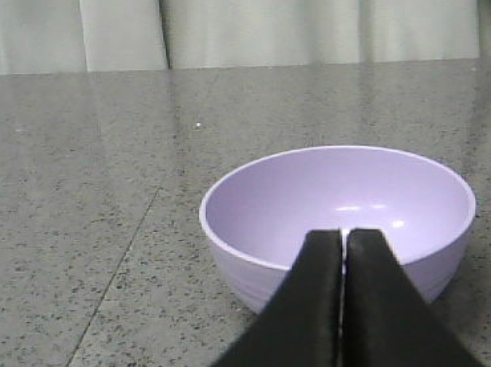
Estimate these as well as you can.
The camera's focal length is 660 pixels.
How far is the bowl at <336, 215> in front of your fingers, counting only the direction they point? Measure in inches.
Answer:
~9.1 inches
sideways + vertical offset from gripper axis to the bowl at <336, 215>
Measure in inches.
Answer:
0.1 inches left, then 4.7 inches down
